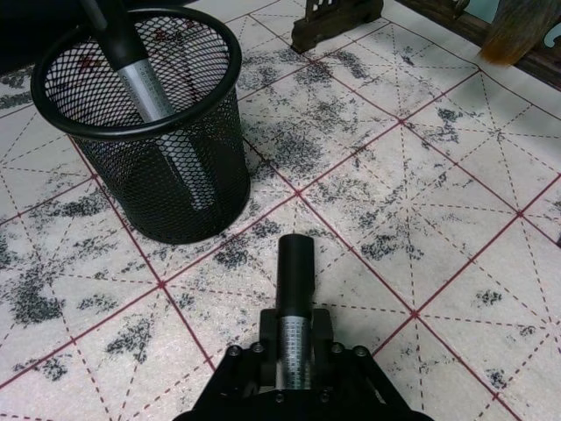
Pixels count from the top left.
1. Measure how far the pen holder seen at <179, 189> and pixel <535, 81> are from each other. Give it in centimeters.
29.4
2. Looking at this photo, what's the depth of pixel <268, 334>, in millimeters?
150
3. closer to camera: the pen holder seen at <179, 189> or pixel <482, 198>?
pen holder seen at <179, 189>
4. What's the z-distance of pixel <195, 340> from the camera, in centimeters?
17.7
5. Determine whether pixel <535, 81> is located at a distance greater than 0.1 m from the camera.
Yes.
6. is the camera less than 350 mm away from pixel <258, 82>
Yes.
